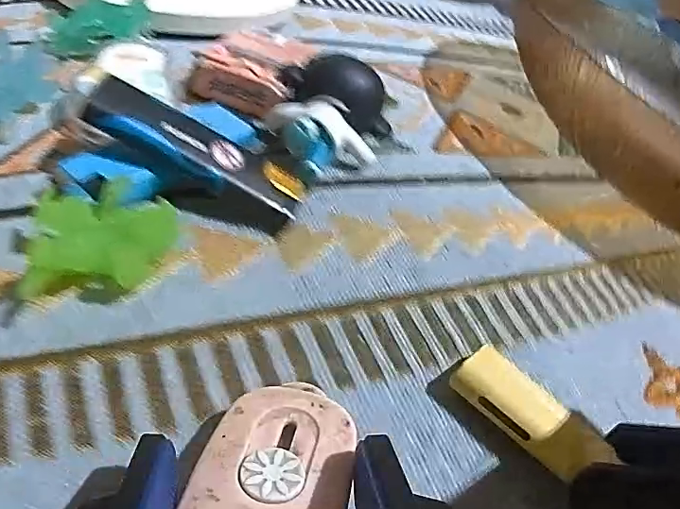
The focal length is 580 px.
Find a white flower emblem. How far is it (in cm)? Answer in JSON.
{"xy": [273, 474], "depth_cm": 11.6}
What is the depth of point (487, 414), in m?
0.159
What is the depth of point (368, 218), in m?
0.211
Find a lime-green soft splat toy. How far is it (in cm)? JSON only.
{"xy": [97, 249], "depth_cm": 15.6}
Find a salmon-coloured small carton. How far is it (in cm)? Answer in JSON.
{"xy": [249, 74], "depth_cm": 22.8}
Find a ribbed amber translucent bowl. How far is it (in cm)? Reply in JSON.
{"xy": [674, 142], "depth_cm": 19.8}
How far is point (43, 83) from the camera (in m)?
0.214
